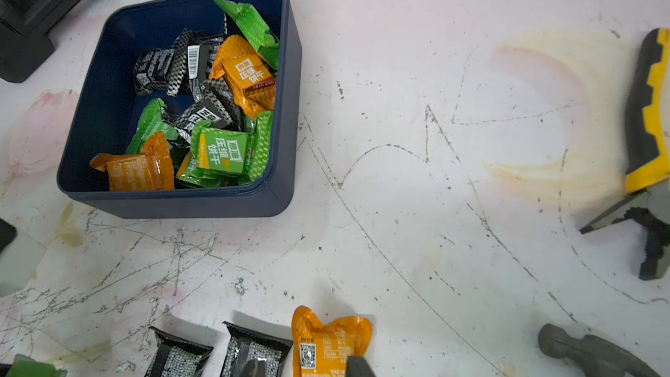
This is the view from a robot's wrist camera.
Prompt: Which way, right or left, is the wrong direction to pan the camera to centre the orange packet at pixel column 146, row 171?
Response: right

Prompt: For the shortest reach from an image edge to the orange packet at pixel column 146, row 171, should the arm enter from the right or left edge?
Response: left

